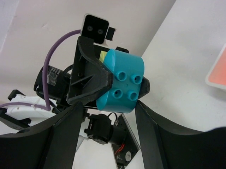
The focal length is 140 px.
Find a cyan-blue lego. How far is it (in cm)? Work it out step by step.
Pixel: (121, 86)
Edge pixels: (115, 111), (126, 52)
Span in the image = √((126 − 115)² + (111 − 52)²) = 60 px
Physical span ≈ 5.9 cm
Depth = focal length × physical span / span in the image = 140 × 5.9 / 60 = 13.8 cm
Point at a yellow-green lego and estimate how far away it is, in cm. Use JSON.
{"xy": [102, 56], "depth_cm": 15.8}
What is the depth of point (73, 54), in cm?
66.2
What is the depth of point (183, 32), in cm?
47.1
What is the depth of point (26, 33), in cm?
57.4
